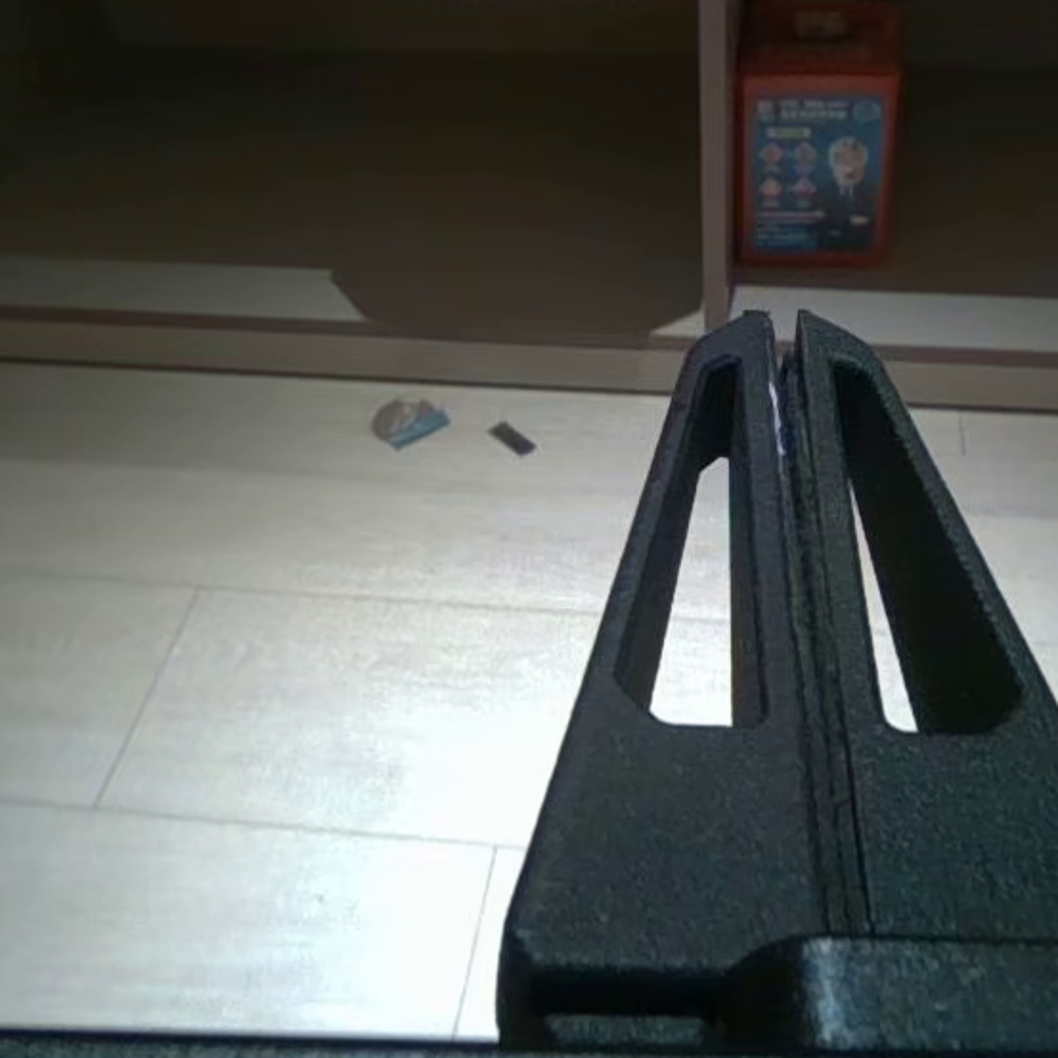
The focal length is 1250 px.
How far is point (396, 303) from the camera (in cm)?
113.4
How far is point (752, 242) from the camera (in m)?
1.138
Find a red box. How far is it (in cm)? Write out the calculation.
Location: (823, 46)
Endpoints: (813, 265), (820, 1)
Size in the image = √((820 - 813)² + (265 - 1)²) = 264 px
Real size ≈ 23.1 cm
Depth = focal length × real size / size in the image = 1250 × 23.1 / 264 = 109.4 cm
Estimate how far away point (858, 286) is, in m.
1.129
